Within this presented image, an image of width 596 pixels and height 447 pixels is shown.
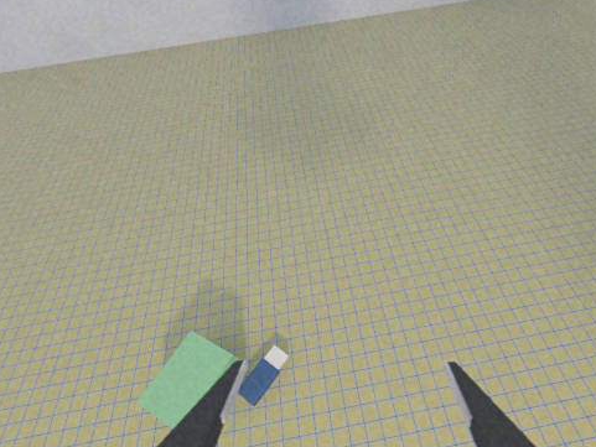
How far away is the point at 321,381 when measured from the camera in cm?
24.1

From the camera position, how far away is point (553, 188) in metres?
0.318

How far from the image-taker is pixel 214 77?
607mm

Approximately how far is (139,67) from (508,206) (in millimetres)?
728

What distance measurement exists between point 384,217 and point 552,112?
32.1 cm

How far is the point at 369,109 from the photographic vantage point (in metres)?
0.471

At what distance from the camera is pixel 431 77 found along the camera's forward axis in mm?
501

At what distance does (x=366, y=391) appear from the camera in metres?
0.229

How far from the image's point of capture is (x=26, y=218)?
439 mm

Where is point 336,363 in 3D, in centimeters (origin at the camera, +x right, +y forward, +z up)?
(3.7, 24.8, -12.7)

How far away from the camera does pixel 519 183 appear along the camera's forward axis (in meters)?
0.331

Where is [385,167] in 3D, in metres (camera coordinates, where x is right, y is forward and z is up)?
(0.123, 0.387, 0.072)

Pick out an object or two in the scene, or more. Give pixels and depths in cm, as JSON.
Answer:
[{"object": "plug", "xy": [263, 375], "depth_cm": 24.5}, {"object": "block", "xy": [185, 378], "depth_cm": 23.2}]

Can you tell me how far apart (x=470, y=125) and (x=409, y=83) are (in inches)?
5.61
